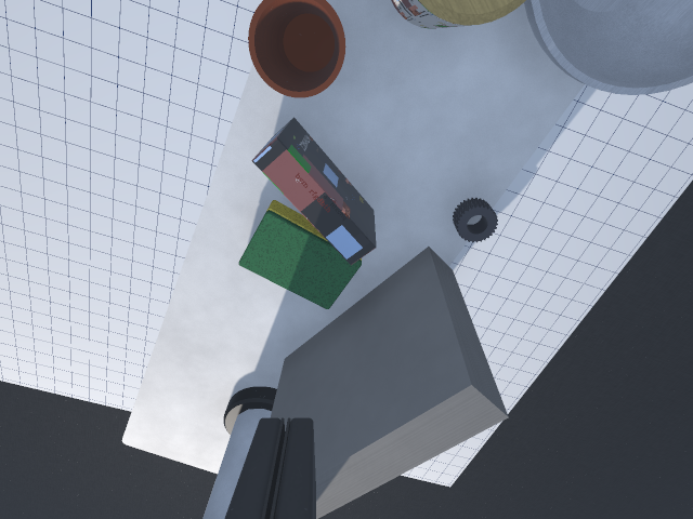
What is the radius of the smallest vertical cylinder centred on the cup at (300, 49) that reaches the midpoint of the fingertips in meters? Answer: 0.085 m
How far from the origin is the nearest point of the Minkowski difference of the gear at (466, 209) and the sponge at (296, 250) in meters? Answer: 0.084 m
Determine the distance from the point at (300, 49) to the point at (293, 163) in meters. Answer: 0.090 m
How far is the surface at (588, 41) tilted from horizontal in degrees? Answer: 44°
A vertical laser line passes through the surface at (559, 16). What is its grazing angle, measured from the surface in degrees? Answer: 47°
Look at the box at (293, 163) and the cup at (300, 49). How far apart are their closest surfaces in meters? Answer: 0.024 m
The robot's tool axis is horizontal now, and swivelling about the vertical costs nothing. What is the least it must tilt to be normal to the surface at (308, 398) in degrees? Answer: 0°
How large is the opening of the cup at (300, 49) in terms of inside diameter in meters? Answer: 0.049 m
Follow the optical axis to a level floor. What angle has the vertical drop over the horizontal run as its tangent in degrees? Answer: 61°
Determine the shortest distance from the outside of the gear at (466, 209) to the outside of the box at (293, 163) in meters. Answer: 0.068 m
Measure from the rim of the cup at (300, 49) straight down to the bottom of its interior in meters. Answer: 0.059 m
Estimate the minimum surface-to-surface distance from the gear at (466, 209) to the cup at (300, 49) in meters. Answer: 0.148 m
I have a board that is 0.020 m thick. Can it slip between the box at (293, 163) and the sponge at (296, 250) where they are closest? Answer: no
